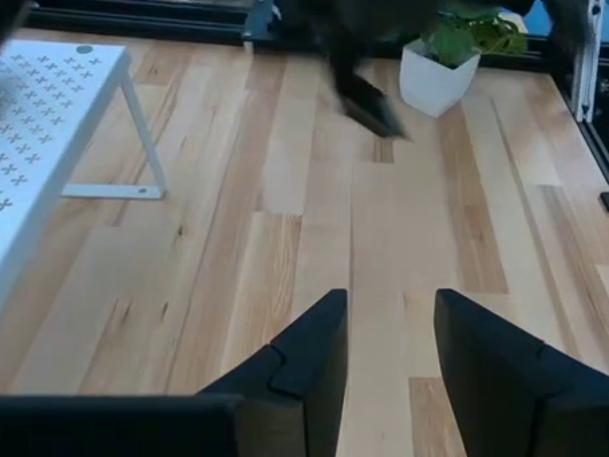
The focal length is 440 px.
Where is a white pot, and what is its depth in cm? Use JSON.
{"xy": [434, 85], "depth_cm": 47.9}
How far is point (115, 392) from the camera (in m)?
0.28
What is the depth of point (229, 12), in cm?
60.4
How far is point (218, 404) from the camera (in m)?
0.04
